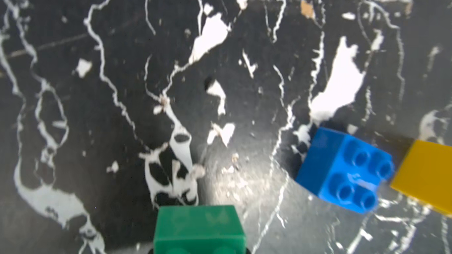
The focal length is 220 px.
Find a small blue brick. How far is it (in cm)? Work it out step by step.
Location: (344, 169)
Endpoints: (331, 202), (360, 140)
Apparent size = sqrt((360 - 331)^2 + (202 - 140)^2) = 68 px
True size: about 3.1 cm
Distance from the camera = focal length * true size / apparent size = 220 * 3.1 / 68 = 10.0 cm
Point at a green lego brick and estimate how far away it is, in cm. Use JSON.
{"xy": [198, 238], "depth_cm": 7.6}
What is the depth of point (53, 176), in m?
0.097
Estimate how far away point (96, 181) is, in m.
0.102
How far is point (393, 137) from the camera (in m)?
0.132
